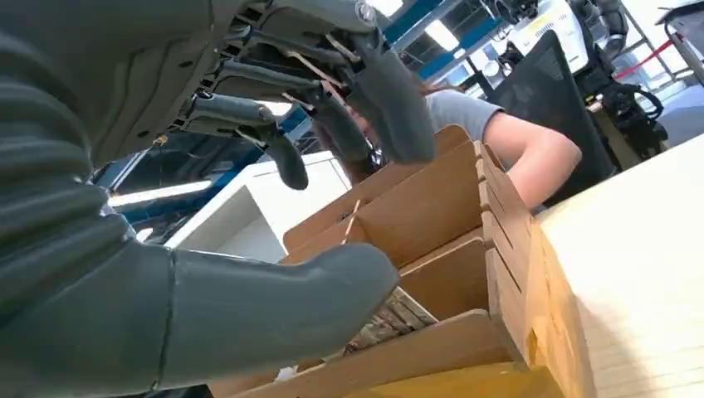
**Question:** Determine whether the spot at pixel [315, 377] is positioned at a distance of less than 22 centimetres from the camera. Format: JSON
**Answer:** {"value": true}

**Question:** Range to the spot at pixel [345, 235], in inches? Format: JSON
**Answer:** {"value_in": 9.9}

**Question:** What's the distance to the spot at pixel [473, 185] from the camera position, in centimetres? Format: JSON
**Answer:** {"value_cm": 23.1}

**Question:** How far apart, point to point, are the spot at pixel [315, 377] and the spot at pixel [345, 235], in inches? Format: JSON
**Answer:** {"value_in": 4.5}

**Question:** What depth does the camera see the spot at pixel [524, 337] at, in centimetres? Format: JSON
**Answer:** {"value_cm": 11.0}

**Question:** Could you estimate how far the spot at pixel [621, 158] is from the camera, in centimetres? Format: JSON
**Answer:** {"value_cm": 172.5}

